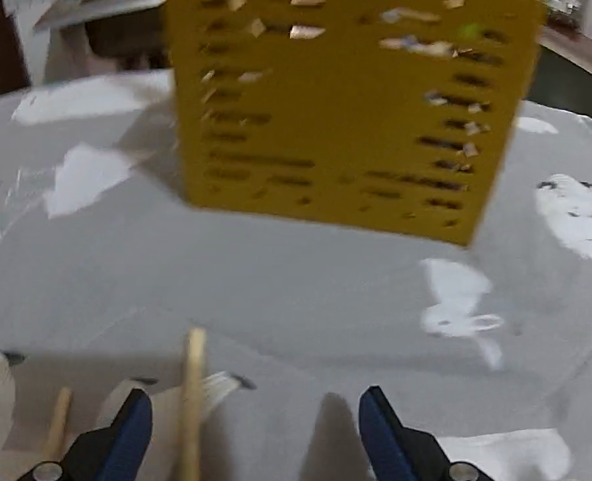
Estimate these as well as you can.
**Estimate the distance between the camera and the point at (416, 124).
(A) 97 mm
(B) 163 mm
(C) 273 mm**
B

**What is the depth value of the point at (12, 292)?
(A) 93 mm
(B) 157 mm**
B

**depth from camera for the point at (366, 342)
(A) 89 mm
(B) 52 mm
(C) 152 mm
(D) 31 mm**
C

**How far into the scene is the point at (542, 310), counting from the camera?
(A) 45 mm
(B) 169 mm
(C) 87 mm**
B

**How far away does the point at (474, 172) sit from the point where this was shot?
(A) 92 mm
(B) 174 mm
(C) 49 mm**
B

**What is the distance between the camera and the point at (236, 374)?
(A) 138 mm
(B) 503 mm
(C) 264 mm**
A

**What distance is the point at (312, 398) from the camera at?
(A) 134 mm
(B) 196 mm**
A

